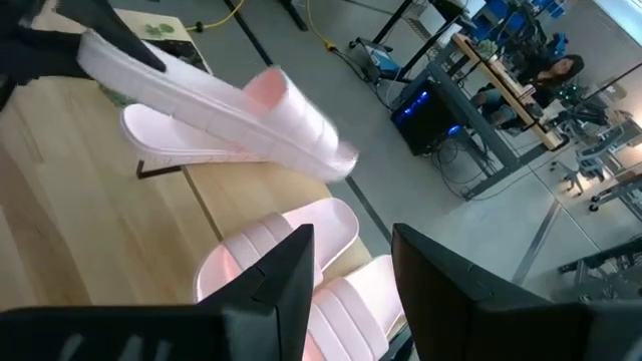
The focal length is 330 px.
From the camera's viewpoint, the closer of the surface at (293, 263) and the surface at (484, 105) is the surface at (293, 263).
The surface at (196, 211) lies at roughly 0.5 m from the camera.
The camera is separated from the surface at (168, 216) by 0.5 m.
The depth of the surface at (533, 212) is 3.6 m.
Seen from the camera, the surface at (422, 120) lies at a depth of 2.8 m.
The surface at (343, 98) lies at roughly 2.8 m from the camera.
A string stretched from the surface at (484, 105) to the surface at (196, 211) would measure 2.9 m.
